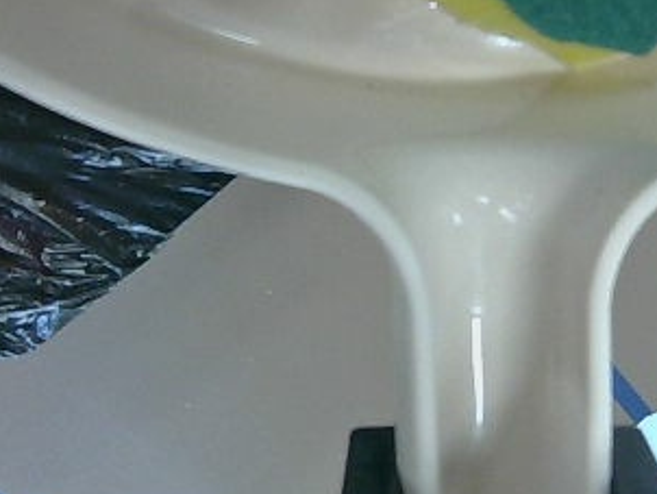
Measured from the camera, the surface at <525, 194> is 145 millimetres away.
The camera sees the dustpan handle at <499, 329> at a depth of 140 millimetres.
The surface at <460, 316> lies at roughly 140 millimetres from the camera.
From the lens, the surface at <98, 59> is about 159 millimetres away.
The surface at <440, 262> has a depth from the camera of 141 millimetres.
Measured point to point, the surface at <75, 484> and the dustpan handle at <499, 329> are 343 millimetres apart.
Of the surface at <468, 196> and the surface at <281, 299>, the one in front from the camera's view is the surface at <468, 196>.
